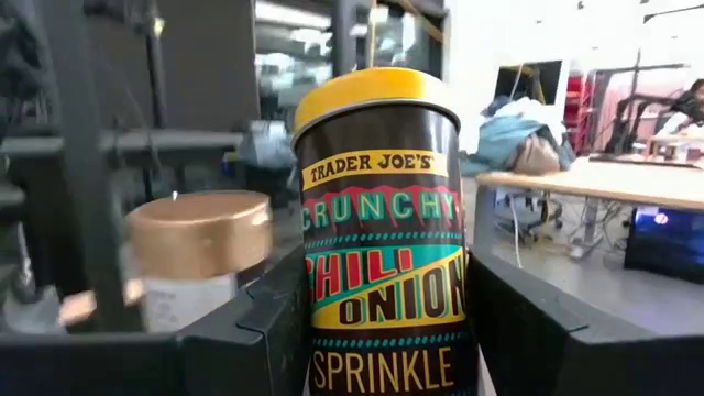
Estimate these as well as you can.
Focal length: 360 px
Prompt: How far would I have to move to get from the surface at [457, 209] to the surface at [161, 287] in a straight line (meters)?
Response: ~0.12 meters

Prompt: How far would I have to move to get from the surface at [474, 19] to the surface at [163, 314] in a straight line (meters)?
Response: ~4.85 meters

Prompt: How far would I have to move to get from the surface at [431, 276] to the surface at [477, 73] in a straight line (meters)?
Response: ~4.72 meters

